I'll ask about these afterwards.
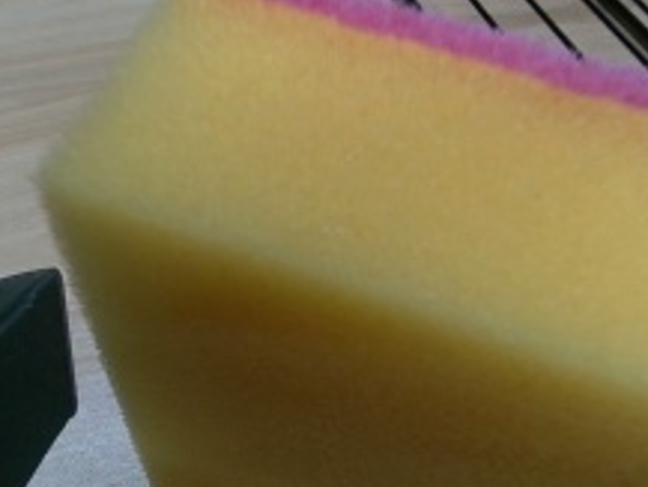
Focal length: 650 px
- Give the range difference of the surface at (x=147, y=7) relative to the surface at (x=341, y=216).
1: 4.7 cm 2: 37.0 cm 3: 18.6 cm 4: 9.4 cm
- 3: 18.6 cm
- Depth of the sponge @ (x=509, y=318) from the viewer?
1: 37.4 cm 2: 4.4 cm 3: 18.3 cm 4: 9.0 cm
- 2: 4.4 cm
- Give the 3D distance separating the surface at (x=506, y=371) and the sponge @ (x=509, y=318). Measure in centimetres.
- 0.4 cm
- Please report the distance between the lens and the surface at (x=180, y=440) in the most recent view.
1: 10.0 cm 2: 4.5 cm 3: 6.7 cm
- 3: 6.7 cm
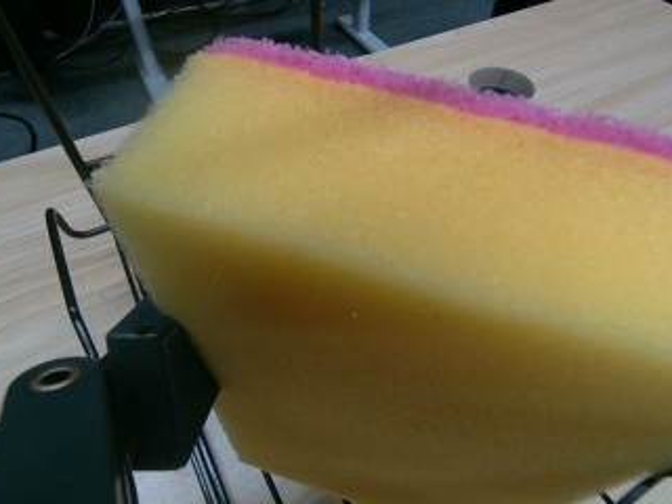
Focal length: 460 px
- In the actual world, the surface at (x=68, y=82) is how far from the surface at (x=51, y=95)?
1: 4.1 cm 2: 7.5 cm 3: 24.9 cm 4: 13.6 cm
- 2: 7.5 cm
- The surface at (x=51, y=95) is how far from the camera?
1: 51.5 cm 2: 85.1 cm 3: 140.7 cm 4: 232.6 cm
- 3: 140.7 cm
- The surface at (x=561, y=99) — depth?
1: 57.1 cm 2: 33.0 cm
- 2: 33.0 cm
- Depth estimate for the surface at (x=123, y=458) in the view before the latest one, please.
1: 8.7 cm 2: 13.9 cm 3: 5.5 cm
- 2: 13.9 cm
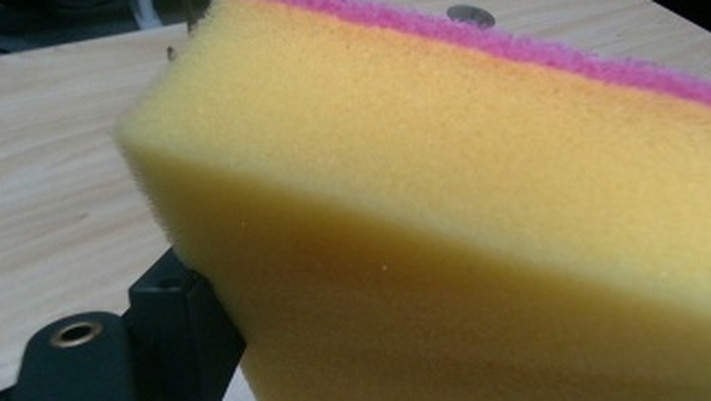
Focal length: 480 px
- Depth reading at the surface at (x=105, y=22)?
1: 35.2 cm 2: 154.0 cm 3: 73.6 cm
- 2: 154.0 cm
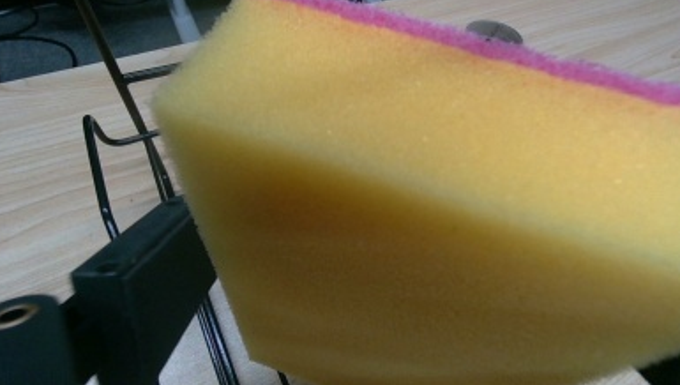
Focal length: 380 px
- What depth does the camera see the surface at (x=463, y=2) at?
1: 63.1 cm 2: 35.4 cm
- 2: 35.4 cm
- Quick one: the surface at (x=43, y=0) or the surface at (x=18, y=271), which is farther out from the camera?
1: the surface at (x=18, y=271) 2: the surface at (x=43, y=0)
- 2: the surface at (x=43, y=0)
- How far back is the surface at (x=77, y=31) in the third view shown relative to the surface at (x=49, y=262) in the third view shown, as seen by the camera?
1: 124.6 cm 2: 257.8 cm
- 1: 124.6 cm
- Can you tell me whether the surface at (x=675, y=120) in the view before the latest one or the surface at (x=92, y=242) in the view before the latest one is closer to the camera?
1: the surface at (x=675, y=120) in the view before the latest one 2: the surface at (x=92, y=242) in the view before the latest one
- 1: the surface at (x=675, y=120) in the view before the latest one
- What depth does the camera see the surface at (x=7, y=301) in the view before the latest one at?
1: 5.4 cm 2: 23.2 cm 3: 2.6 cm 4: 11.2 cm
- 2: 23.2 cm
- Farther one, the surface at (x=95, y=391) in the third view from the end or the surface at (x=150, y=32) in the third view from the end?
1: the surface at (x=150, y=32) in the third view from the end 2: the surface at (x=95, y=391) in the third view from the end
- 1: the surface at (x=150, y=32) in the third view from the end
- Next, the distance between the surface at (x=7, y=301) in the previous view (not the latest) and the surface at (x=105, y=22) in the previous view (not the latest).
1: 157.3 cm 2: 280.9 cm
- 1: 157.3 cm
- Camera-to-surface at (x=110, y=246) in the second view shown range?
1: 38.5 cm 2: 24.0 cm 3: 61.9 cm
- 2: 24.0 cm
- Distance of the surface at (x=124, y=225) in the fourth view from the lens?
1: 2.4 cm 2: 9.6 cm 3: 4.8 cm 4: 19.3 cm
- 4: 19.3 cm
